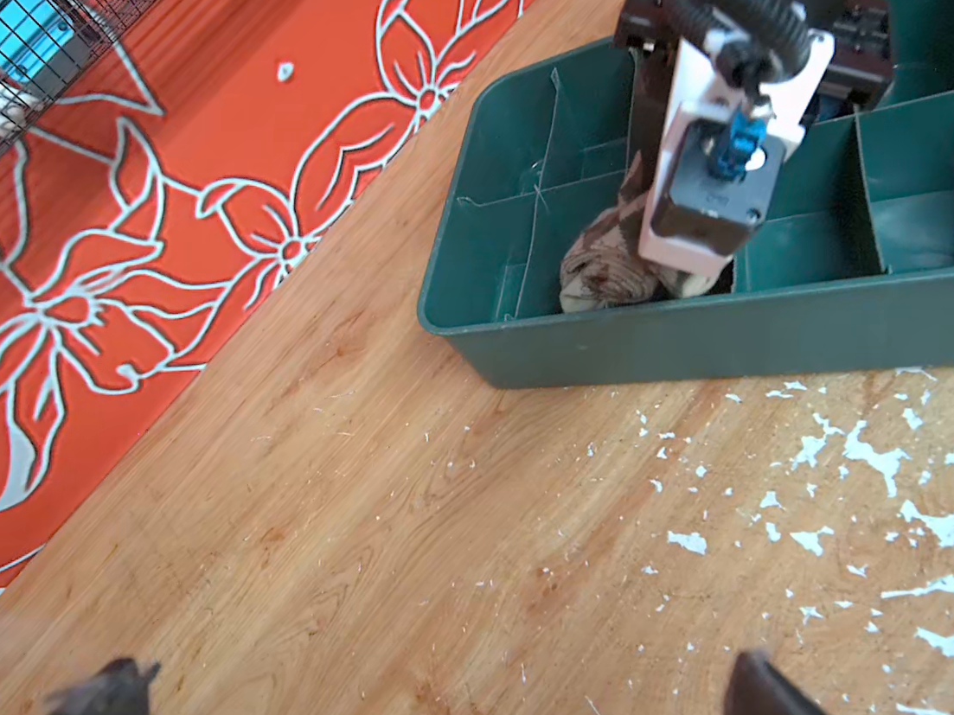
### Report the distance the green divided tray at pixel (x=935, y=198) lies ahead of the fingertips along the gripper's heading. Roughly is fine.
I'd say 26 centimeters.

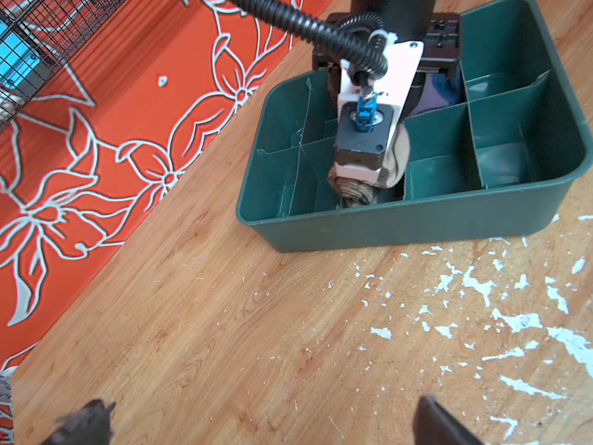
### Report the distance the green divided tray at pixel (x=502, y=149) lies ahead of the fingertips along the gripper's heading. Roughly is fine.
I'd say 27 centimeters.

